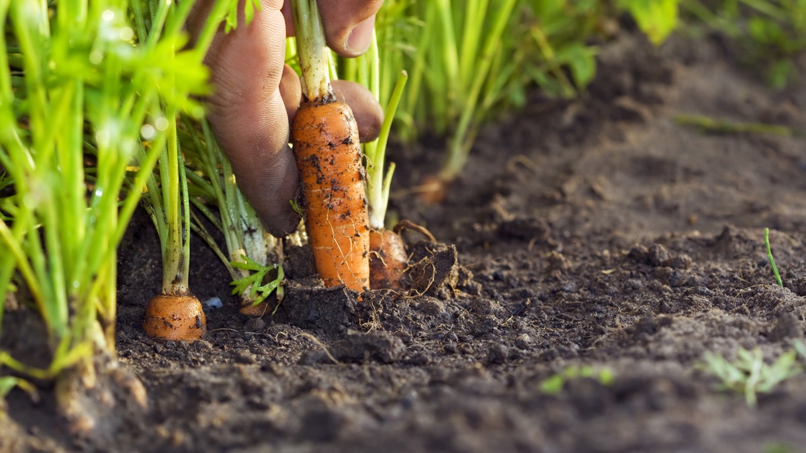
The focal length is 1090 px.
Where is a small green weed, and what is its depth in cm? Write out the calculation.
Pixel: (573, 374)
Endpoints: (540, 384), (612, 371)
Apparent span = sqrt((612 - 540)^2 + (384 - 371)^2) = 73 px
Physical span: about 3.3 cm
Distance from the camera = focal length * physical span / apparent span = 1090 * 3.3 / 73 = 49.3 cm
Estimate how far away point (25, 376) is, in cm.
51.1
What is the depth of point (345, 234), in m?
0.644
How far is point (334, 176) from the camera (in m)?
0.635
